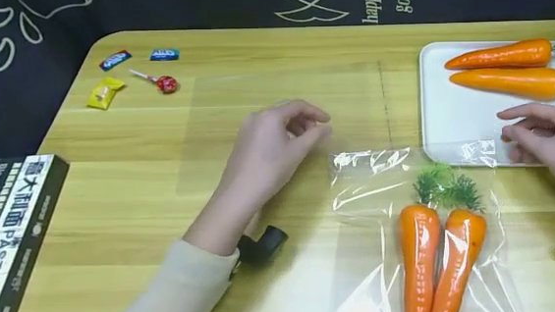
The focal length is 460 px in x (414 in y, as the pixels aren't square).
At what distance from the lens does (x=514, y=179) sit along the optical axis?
1.718 feet

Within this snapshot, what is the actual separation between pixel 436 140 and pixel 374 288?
0.202 metres

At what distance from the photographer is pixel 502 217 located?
1.640 ft

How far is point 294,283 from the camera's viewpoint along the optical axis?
0.531 m

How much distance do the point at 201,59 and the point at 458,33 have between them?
39.5 cm

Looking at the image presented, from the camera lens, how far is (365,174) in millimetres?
548

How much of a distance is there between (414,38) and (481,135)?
0.216 m

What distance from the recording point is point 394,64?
643 mm

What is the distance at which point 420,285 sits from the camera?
0.479m

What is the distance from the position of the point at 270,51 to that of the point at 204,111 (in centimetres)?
13.9

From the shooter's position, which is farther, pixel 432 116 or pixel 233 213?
pixel 432 116

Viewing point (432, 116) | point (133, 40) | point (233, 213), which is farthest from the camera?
point (133, 40)

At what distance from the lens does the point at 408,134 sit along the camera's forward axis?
0.582m

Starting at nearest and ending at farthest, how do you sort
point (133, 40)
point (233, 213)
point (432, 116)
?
point (233, 213) → point (432, 116) → point (133, 40)

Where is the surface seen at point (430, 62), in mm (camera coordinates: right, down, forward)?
(214, -144, 617)

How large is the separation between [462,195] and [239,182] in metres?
0.245

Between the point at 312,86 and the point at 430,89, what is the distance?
0.546 feet

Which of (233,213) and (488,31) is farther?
(488,31)

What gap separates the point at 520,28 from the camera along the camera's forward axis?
2.026 feet

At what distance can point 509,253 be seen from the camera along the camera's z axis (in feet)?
1.581

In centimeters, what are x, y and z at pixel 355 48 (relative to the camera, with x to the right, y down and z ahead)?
(11.3, -17.7, 67.2)

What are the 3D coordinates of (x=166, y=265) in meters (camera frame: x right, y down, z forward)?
(-0.091, 0.101, 0.451)
